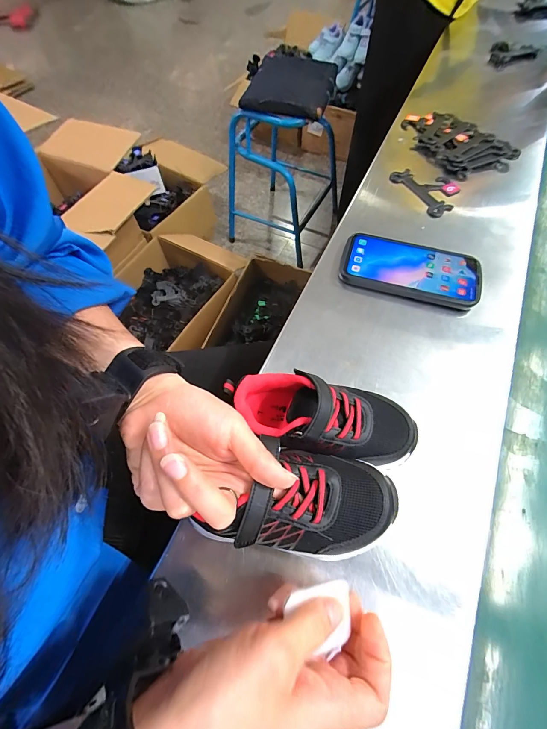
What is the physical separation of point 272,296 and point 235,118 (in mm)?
540

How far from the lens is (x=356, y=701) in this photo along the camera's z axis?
0.173m

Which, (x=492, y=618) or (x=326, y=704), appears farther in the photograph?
(x=492, y=618)

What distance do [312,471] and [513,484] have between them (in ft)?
0.734

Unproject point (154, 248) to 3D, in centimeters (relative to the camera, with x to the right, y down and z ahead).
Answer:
(-39.9, -38.8, 110.9)

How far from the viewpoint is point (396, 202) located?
48.6 cm

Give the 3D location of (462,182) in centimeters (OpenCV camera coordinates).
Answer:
(28.3, -27.2, 49.4)

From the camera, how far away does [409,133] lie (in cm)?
55.8

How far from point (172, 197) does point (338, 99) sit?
3.039 feet

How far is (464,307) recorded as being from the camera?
1.251ft

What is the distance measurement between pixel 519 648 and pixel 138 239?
3.991ft

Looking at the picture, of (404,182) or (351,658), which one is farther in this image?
(404,182)

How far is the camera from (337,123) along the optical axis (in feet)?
4.841

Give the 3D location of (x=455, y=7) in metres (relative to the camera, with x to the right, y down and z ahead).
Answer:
(0.382, -0.750, 0.694)

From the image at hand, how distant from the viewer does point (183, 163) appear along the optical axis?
50.03 inches

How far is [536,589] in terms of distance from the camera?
283mm

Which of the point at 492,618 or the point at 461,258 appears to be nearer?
the point at 492,618

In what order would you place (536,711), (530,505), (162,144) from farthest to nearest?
(162,144) → (530,505) → (536,711)

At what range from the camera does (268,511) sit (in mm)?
225

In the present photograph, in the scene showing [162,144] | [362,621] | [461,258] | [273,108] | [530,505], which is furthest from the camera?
[162,144]

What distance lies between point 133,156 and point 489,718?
1483 millimetres

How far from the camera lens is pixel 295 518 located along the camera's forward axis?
0.224 m

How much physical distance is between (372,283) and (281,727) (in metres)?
0.373
